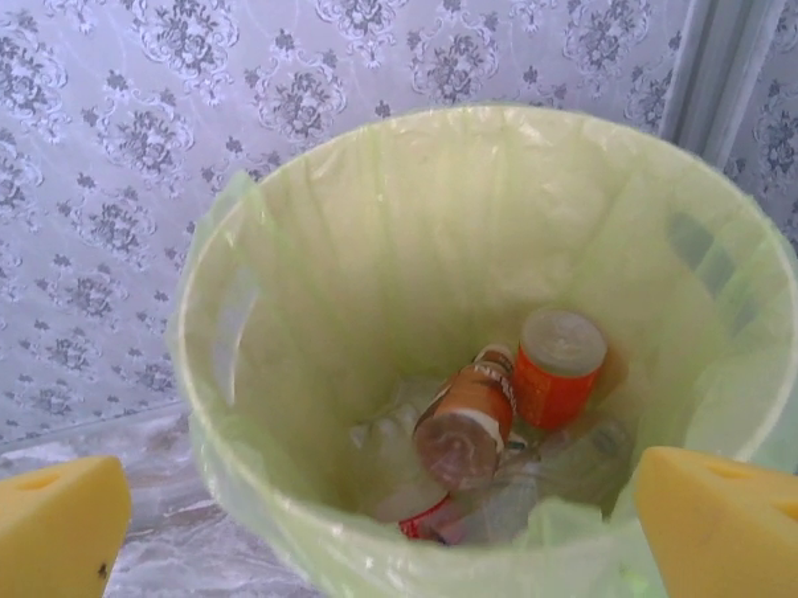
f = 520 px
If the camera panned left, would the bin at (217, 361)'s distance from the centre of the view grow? no
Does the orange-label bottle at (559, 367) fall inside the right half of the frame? yes
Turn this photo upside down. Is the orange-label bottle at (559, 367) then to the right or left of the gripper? left
